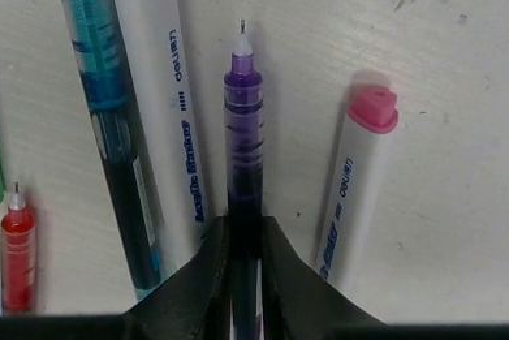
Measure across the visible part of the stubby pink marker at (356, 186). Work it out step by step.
Actual size ≈ 1.3 cm
Opposite edges: (331, 181), (378, 192)
Size in pixels = √((378 − 331)² + (192 − 181)²) = 48 px
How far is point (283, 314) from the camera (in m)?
0.081
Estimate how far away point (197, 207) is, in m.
0.142
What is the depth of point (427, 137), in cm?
13.7
